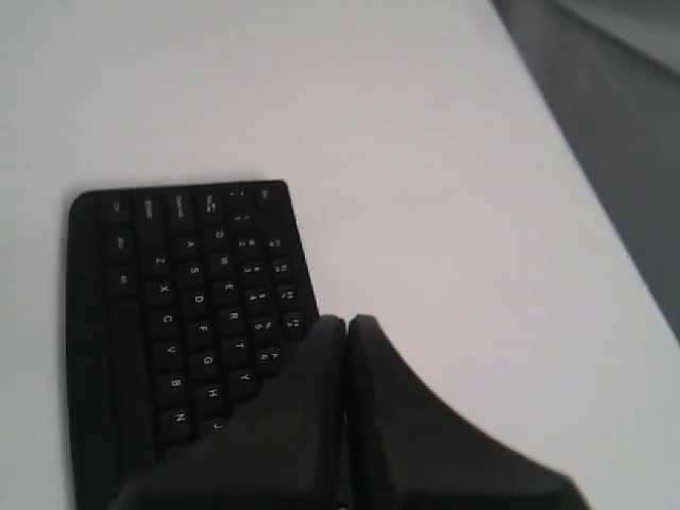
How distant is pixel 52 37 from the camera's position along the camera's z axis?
39.3cm

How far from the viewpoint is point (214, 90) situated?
42.0 cm

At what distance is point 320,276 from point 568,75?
0.845m

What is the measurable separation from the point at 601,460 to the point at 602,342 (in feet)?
0.311

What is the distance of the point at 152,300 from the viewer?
0.312m

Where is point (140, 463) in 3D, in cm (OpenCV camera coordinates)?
(-10.3, 11.9, 27.3)

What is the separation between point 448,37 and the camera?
1.821ft

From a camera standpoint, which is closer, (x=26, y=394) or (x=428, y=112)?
(x=26, y=394)

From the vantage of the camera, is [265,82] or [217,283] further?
[265,82]

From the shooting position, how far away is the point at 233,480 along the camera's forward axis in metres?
0.054

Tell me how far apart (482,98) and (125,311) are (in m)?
0.393

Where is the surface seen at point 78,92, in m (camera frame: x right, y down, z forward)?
(-0.187, -0.101, 0.379)

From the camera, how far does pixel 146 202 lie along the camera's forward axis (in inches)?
13.32

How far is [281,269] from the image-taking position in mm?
346

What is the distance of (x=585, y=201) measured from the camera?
509 millimetres

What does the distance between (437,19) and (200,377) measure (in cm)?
44.5

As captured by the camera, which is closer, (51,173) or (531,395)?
(51,173)
